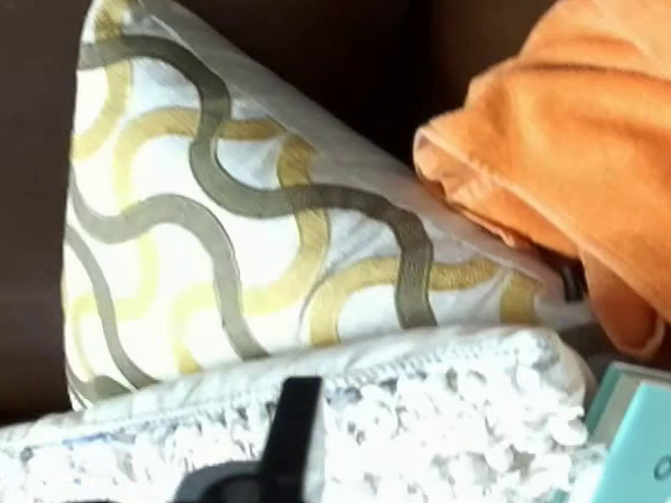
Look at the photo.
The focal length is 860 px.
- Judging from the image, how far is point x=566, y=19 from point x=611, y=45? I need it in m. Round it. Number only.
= 0.04
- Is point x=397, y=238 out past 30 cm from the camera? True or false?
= True.
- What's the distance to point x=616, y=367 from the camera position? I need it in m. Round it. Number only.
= 0.41
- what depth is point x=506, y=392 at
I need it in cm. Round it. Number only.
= 38
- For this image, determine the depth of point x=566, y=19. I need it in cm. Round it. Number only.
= 49
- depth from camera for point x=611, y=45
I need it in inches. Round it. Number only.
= 18
